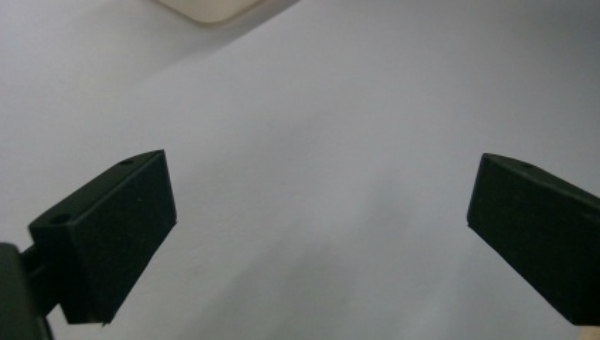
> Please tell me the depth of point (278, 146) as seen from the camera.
Around 17.5cm
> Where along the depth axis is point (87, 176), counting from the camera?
Around 16.8cm
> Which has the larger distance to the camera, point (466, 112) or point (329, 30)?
Point (329, 30)
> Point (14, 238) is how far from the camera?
Around 14.9cm
